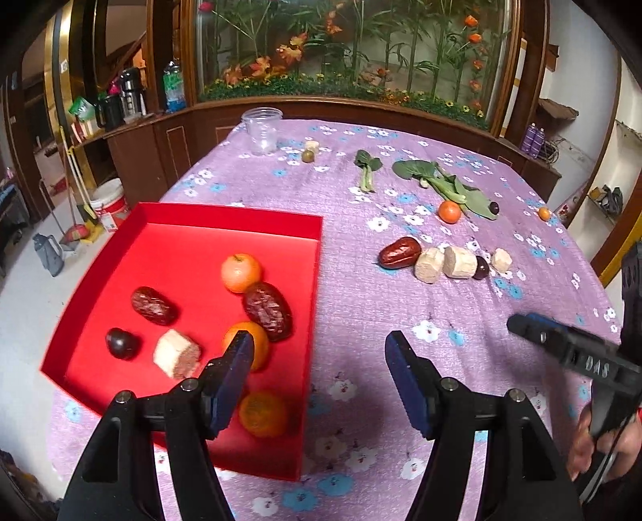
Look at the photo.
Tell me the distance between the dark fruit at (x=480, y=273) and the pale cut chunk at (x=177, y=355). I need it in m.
The distance is about 0.305 m.
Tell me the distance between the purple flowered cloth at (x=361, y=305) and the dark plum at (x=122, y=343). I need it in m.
The distance is about 0.211 m.
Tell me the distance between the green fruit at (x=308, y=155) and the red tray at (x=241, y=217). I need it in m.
The distance is about 0.219 m.
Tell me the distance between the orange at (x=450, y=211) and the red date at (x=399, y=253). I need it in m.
The distance is about 0.139 m.
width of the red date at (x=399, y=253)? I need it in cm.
I'd put it at 2.9 cm.
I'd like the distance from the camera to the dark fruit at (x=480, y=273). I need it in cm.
Its depth is about 24.1 cm.
